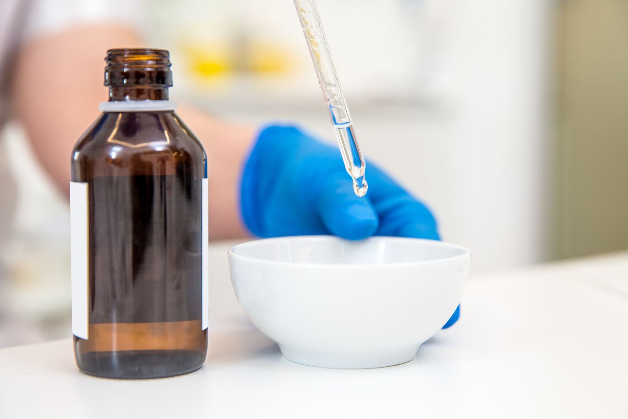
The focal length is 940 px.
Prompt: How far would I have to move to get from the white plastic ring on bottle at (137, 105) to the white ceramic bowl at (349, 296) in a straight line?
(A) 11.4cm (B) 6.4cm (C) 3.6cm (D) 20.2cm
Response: A

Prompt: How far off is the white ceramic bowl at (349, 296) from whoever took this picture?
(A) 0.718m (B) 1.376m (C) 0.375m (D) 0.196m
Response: C

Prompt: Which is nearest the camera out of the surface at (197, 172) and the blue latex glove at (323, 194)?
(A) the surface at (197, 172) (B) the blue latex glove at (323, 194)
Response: A

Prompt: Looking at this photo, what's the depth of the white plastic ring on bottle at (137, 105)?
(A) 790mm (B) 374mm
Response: B

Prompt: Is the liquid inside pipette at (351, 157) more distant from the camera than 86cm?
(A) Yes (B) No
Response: B

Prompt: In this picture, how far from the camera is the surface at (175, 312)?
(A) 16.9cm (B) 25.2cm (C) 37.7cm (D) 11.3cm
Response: C

